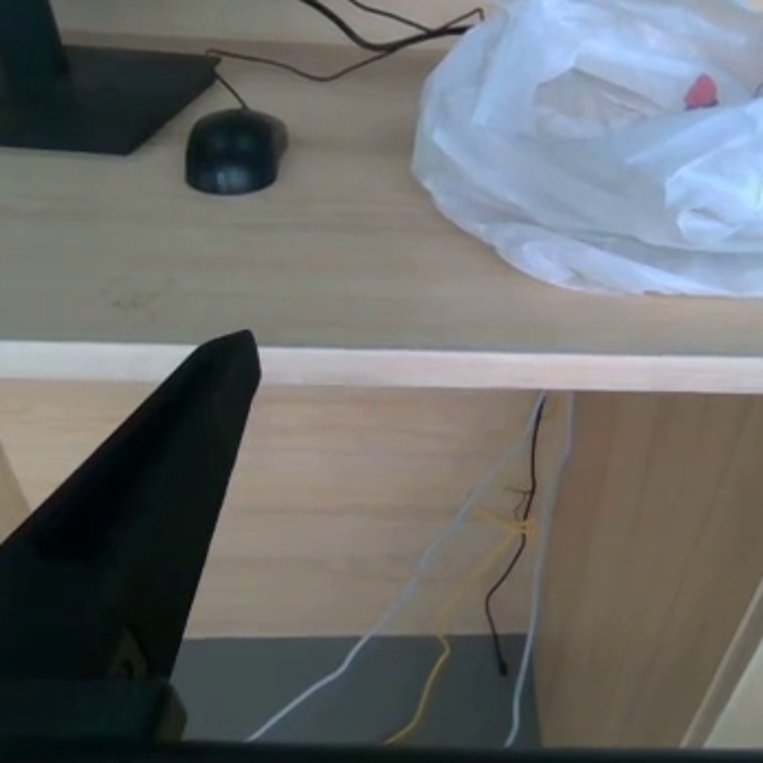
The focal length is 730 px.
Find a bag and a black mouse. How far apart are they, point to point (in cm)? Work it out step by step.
Bag: at (673, 137), depth ≈ 24.9 cm
Black mouse: at (238, 139), depth ≈ 41.0 cm
Gap across the image ≈ 21.2 cm
Depth gap = 41.0 − 24.9 = 16.1 cm
Straight-line distance = √(gap across the image² + depth gap²) = √(21.2² + 16.1²) = 26.6 cm
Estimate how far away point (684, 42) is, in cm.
52.3
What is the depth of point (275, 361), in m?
0.292
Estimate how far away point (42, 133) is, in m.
0.441
